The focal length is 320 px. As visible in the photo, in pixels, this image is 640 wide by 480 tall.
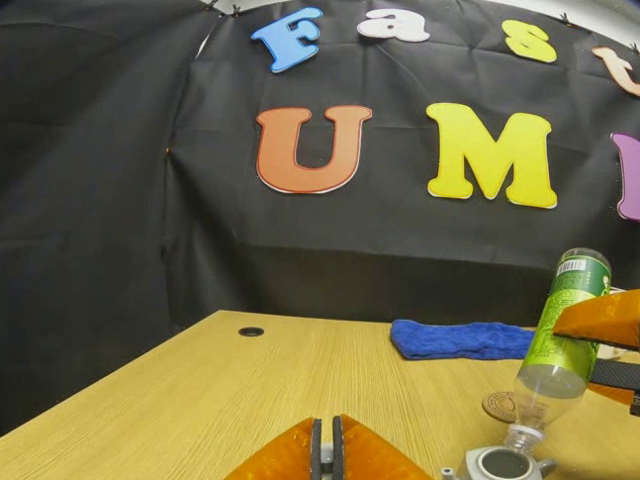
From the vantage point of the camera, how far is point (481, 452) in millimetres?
157

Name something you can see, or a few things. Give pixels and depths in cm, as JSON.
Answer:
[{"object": "blue towel", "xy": [459, 338], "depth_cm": 54.2}, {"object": "wooden table", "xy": [165, 403], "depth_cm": 30.4}]

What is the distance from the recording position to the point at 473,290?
0.69 m

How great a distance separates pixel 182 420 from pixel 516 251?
0.77 metres

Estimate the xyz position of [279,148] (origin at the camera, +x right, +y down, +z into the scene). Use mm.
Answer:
(-109, -285, 830)

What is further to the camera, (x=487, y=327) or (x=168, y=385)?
(x=487, y=327)

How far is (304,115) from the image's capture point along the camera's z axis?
834 mm

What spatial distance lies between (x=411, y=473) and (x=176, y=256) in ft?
2.91

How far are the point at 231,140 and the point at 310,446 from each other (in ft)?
2.91

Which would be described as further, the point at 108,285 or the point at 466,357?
the point at 108,285

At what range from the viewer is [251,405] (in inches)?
12.94

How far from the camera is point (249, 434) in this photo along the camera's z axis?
0.863 ft

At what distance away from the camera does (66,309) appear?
1.850ft

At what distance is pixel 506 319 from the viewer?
0.67 m

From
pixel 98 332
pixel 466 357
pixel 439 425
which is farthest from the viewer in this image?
pixel 98 332

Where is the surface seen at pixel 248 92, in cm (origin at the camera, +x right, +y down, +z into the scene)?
(-21.5, -52.5, 86.5)

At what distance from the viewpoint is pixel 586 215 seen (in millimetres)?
606

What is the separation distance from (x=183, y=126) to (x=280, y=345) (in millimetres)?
775
